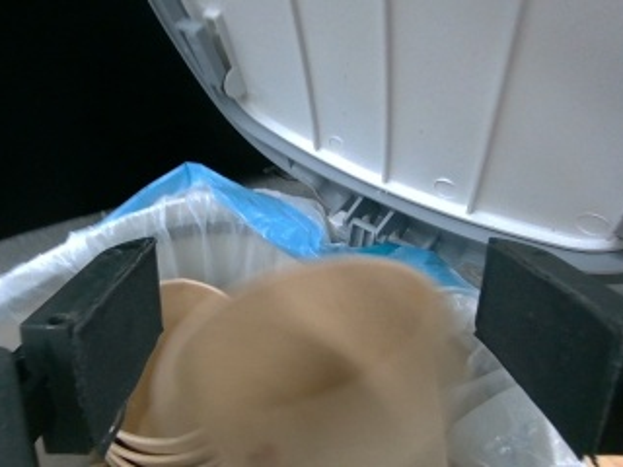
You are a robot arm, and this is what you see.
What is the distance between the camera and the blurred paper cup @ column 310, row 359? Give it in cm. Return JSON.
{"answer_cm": 14.8}
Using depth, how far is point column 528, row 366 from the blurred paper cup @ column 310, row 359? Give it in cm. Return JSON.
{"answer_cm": 7.9}
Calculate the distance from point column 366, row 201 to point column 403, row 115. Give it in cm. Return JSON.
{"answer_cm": 4.5}
